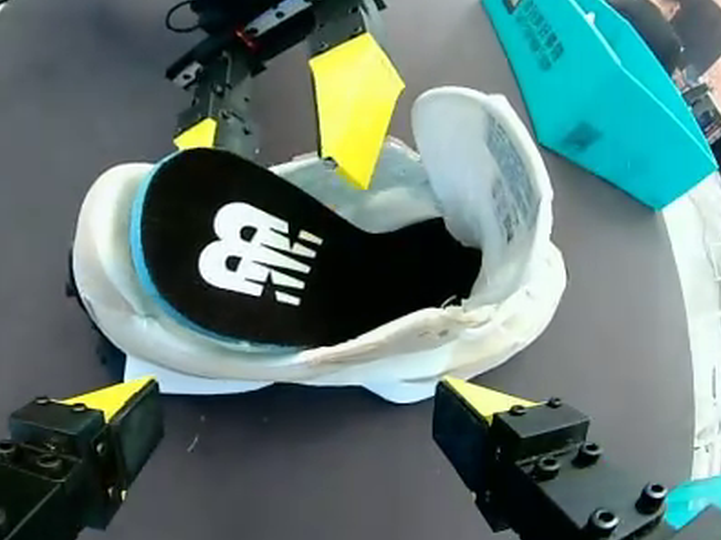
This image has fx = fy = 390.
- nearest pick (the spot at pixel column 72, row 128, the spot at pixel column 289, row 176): the spot at pixel column 289, row 176
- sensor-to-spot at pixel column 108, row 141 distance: 8.4 inches
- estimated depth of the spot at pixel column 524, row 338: 8.6 inches
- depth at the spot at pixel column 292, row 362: 4.8 inches
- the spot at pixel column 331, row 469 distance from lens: 7.8 inches
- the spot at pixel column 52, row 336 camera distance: 6.4 inches
